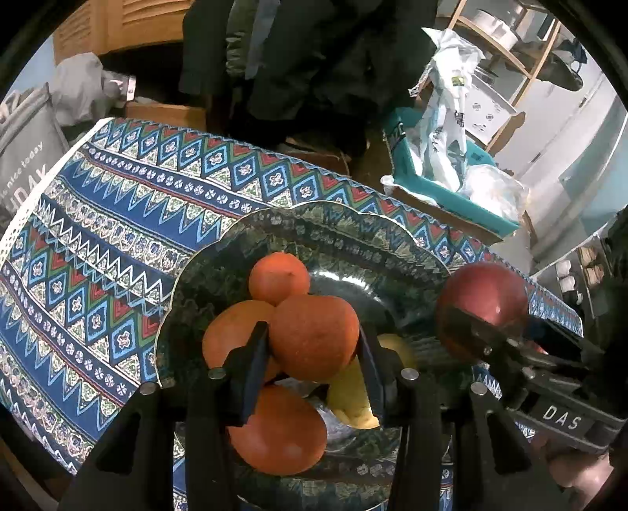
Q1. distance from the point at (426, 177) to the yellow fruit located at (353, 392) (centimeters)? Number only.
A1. 45.5

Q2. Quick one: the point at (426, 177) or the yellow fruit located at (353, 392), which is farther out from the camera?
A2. point at (426, 177)

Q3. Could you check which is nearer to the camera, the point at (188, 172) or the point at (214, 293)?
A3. point at (214, 293)

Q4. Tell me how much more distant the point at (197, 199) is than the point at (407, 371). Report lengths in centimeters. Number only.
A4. 14.6

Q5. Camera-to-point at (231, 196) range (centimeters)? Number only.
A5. 23.0

